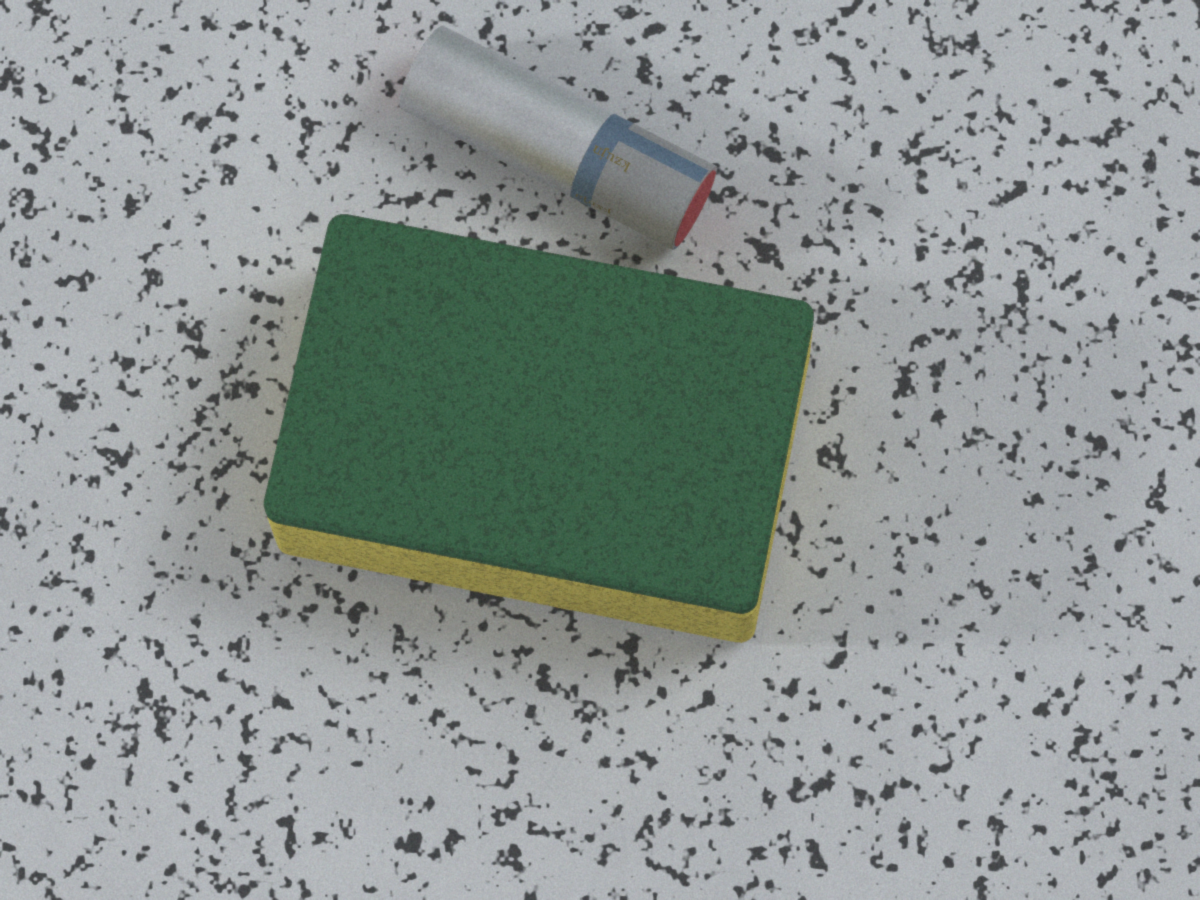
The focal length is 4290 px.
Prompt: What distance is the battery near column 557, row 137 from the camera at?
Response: about 0.95 meters

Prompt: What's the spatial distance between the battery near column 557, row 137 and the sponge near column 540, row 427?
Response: about 0.07 meters

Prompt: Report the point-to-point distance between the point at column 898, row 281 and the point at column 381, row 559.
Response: about 0.13 meters

